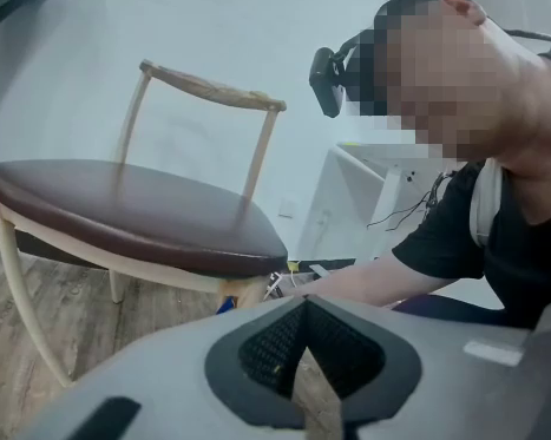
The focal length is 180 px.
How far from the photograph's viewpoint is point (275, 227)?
33.98 inches

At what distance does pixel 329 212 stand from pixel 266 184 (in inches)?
17.71

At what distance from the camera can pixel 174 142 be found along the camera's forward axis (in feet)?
1.815

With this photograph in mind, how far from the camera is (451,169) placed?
46.2 centimetres

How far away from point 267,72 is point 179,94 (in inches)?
13.77

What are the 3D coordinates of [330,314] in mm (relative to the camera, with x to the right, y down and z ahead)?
(28, 50, 85)

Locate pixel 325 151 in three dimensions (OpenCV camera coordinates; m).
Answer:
(0.251, -0.354, 0.854)

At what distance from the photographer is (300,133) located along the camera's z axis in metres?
0.758

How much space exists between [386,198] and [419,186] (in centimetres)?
34.2

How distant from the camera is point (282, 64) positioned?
604mm

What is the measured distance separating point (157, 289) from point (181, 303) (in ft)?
0.361

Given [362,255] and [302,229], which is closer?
[362,255]

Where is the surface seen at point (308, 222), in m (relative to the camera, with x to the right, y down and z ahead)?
(0.179, 0.014, 0.955)

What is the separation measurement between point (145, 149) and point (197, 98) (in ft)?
0.809

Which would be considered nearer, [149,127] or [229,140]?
[149,127]

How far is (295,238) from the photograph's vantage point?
95.1 cm

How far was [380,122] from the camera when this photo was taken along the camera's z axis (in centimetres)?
97.6

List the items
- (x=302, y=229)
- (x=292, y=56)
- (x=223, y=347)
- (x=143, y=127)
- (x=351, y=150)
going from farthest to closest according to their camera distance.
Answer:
(x=302, y=229), (x=351, y=150), (x=292, y=56), (x=143, y=127), (x=223, y=347)

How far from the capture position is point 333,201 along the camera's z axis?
99.5 cm

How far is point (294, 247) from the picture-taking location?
965mm

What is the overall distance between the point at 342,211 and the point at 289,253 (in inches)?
16.88

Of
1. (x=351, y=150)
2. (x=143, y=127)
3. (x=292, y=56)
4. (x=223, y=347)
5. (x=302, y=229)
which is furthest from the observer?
(x=302, y=229)

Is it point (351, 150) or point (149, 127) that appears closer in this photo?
point (149, 127)
